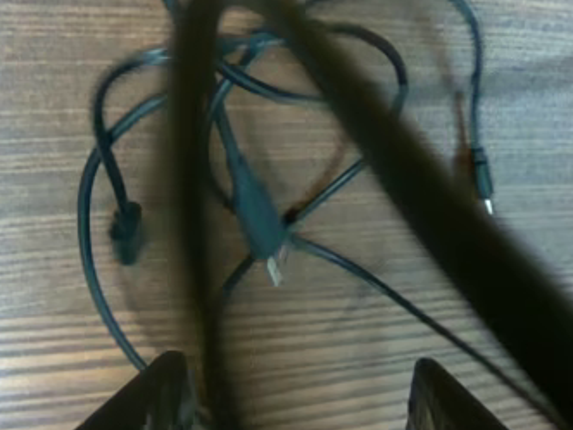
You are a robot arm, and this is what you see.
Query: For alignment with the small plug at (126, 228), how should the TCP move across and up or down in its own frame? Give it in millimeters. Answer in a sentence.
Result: To line the gripper up with the small plug at (126, 228) in its own frame, it should move 61 millimeters left and 26 millimeters down.
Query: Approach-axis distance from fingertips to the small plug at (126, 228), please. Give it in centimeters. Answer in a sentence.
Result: Moving straight along its axis, the tool tip reaches the level of the small plug at (126, 228) after 9.5 centimeters.
